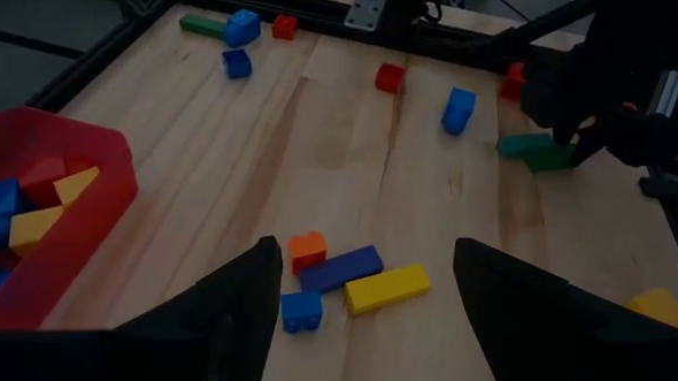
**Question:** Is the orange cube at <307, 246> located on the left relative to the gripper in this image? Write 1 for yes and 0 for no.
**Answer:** 1

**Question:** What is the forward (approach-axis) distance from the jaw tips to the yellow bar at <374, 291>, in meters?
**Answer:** About 0.179 meters.

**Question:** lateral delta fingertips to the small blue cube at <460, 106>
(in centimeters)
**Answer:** My estimate is 13.9 centimeters right.

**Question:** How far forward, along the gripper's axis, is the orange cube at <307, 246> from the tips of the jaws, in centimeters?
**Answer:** Roughly 19.4 centimeters.

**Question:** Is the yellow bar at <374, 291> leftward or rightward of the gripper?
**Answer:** right

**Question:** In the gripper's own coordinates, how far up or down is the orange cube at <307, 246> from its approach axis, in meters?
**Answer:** The gripper should go 0.101 meters down.

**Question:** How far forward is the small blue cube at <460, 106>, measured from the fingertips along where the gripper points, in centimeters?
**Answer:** 37.6 centimeters or so.

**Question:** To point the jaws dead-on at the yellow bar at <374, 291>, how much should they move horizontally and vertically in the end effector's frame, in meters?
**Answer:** Shift 0.020 meters right and 0.137 meters down.

